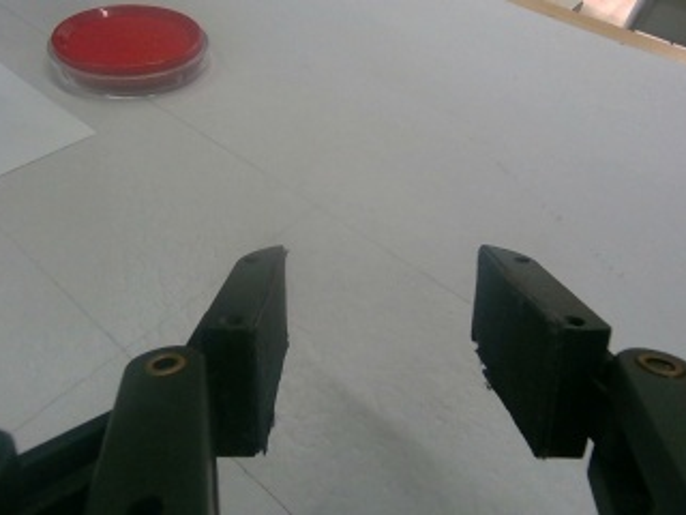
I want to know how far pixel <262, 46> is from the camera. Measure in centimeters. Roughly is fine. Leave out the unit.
28
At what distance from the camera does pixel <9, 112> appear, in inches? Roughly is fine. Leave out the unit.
8
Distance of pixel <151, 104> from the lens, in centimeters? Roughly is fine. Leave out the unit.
23
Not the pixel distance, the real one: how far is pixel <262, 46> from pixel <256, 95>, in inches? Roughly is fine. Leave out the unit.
2
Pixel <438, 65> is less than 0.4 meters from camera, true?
Yes
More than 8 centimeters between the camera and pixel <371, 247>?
Yes
